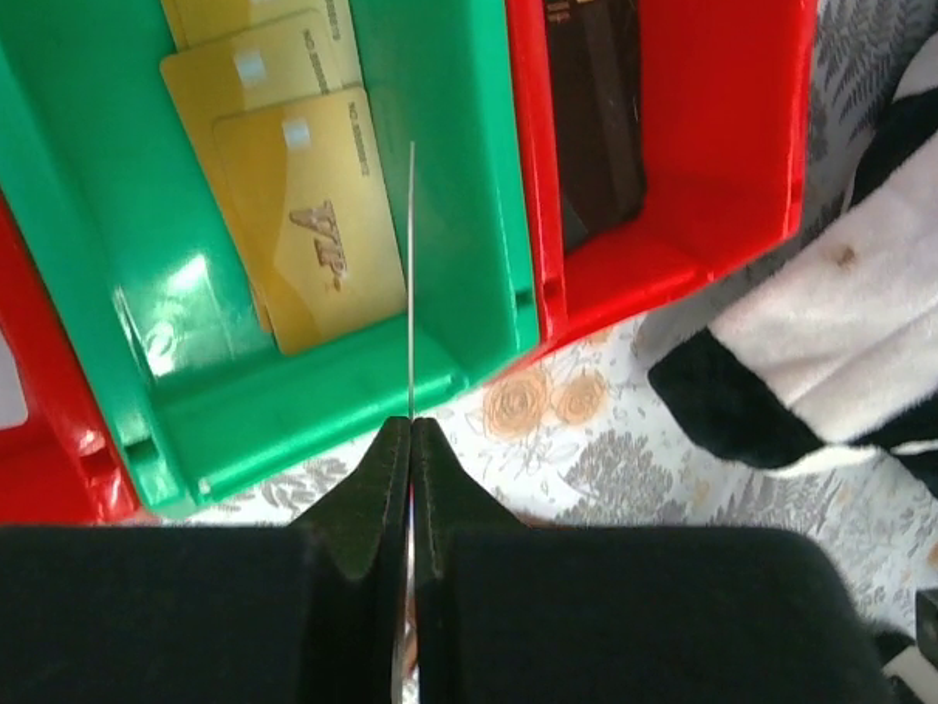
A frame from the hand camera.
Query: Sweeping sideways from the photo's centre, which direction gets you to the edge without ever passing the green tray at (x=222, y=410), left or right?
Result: Right.
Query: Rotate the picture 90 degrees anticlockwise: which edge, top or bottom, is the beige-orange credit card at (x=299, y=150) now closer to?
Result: Bottom.
